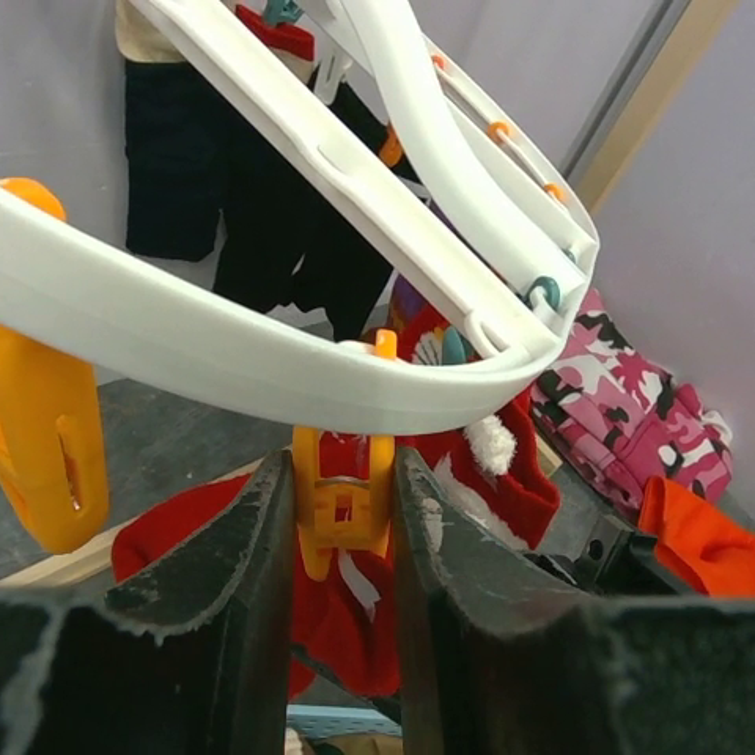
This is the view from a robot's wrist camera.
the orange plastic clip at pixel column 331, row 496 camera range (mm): 130
